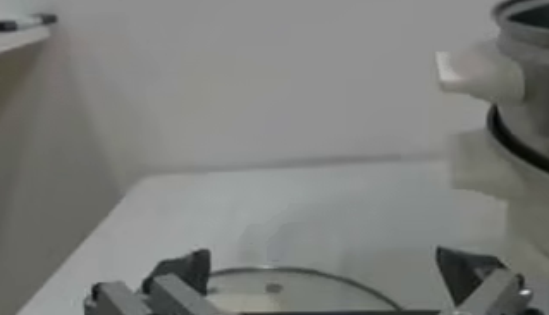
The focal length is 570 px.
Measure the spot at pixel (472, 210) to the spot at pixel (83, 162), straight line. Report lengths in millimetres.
about 510 mm
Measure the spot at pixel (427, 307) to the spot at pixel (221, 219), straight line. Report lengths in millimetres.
about 256 mm
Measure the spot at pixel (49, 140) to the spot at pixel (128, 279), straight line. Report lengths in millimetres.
about 331 mm
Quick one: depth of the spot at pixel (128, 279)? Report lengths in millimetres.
about 528 mm
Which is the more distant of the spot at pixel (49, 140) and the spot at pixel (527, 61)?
the spot at pixel (49, 140)
